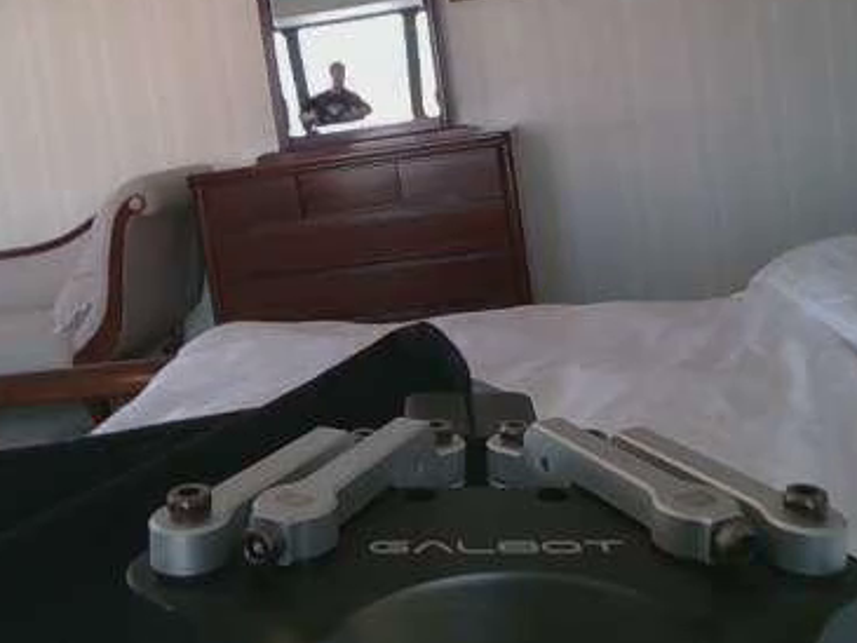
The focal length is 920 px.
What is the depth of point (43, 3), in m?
3.786
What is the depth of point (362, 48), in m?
3.605
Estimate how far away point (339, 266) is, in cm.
326.7
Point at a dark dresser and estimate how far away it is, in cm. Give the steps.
Pixel: (386, 231)
Edges: (205, 253), (517, 212)
Size in pixels = √((517 − 205)² + (253 − 212)²) = 315 px
Real size ≈ 113.1 cm
Distance from the camera = focal length × real size / size in pixels = 920 × 113.1 / 315 = 330.3 cm
